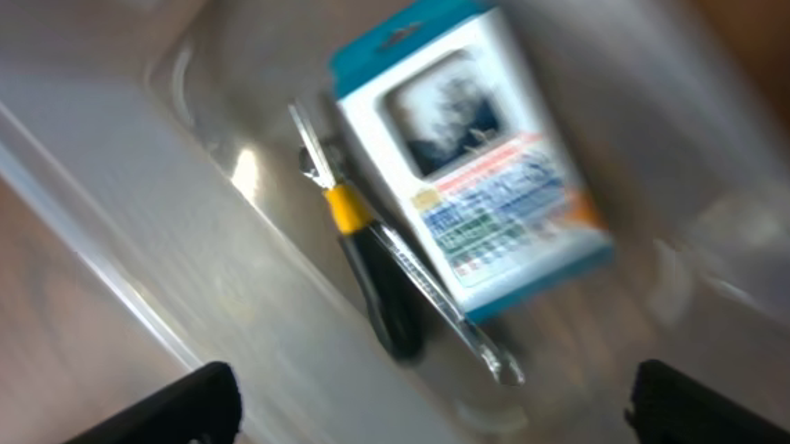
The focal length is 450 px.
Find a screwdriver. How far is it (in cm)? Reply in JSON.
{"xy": [383, 284], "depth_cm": 23.9}
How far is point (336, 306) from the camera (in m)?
0.256
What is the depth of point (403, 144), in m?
0.213
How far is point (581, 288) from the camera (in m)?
0.242
